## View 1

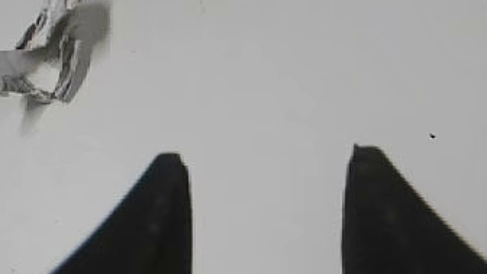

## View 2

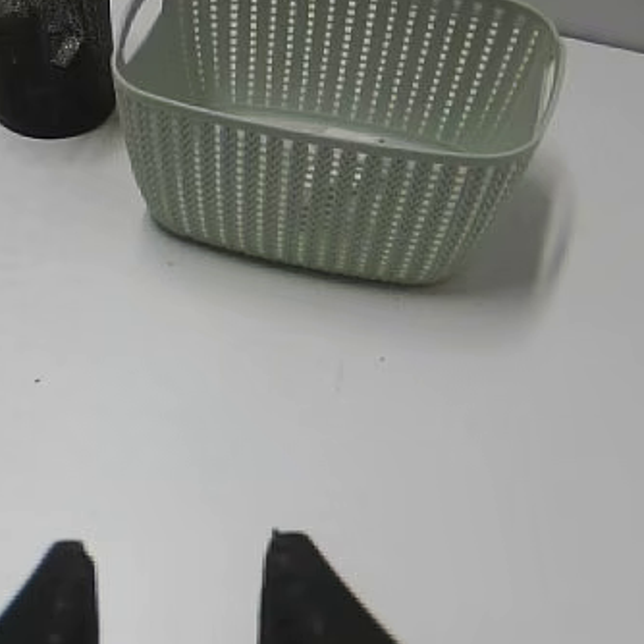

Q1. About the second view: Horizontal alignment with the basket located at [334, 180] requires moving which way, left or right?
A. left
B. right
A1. B

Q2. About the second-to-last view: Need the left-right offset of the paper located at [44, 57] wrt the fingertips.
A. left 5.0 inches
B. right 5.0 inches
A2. A

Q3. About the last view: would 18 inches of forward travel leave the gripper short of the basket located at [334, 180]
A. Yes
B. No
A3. B

